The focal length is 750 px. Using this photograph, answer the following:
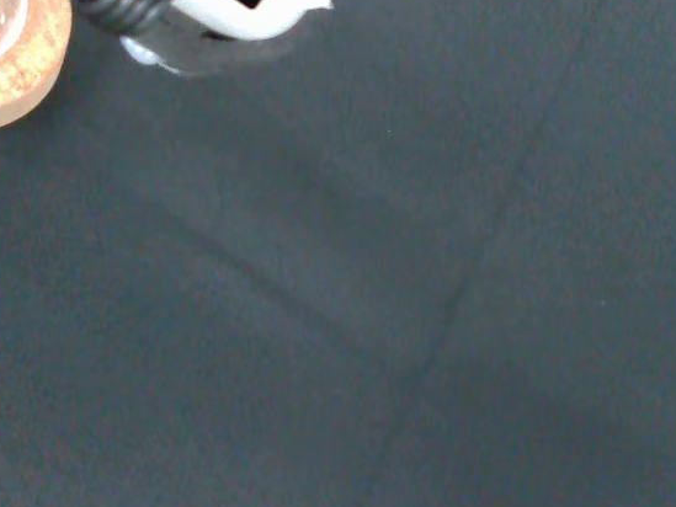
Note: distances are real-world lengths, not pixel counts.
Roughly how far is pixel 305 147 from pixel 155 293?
93mm

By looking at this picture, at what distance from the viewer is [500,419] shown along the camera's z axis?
0.367 metres

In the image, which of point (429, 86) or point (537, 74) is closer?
point (429, 86)

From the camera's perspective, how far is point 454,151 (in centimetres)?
37.4

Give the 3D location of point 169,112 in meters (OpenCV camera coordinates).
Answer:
(-0.070, -0.058, 0.313)

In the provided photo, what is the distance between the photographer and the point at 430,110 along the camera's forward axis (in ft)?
1.214

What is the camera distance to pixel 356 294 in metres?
0.340

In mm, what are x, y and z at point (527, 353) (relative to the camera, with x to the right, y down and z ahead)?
(96, 51, 378)

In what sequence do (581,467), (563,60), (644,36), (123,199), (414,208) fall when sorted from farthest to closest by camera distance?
1. (644,36)
2. (563,60)
3. (581,467)
4. (414,208)
5. (123,199)

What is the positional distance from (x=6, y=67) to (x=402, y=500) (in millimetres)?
237

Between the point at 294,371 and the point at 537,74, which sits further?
the point at 537,74

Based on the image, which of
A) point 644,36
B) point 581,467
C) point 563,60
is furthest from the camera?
point 644,36

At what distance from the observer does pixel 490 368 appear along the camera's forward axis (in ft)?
1.207

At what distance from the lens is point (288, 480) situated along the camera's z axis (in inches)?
12.46

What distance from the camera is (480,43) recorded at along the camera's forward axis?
1.276 ft

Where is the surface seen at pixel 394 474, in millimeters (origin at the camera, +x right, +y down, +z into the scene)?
(25, 99, 338)

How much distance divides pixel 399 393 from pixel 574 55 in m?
0.216

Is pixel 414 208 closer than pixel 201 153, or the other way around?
pixel 201 153

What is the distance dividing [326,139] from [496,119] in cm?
10.0

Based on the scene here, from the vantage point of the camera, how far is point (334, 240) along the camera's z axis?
13.34 inches

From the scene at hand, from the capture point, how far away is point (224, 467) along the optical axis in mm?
306

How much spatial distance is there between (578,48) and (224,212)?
0.754ft

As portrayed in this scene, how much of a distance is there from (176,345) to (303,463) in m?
0.074
